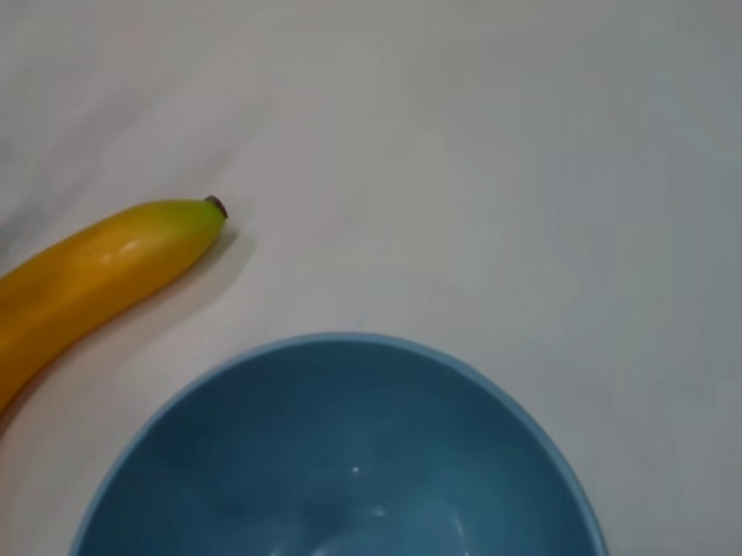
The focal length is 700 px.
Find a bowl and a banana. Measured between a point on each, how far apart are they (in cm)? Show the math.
Bowl: at (347, 463), depth ≈ 25.2 cm
Banana: at (94, 278), depth ≈ 31.5 cm
Offset across the image ≈ 13.3 cm
Depth offset = 31.5 − 25.2 = 6.3 cm
Total distance = √(offset across the image² + depth offset²) = √(13.3² + 6.3²) = 14.7 cm
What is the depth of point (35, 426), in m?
0.326
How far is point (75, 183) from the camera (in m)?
0.391
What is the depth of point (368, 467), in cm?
25.2
